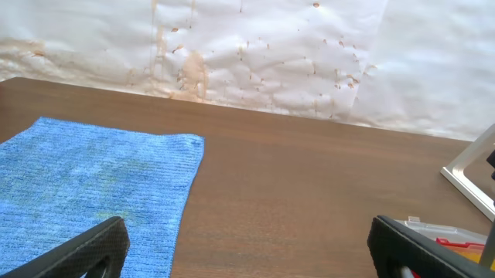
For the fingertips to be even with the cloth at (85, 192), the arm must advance 167mm.
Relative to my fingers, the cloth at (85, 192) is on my left.
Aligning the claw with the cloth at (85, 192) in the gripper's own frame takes 209mm to the left and 126mm down.
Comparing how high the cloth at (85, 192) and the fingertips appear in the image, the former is higher.
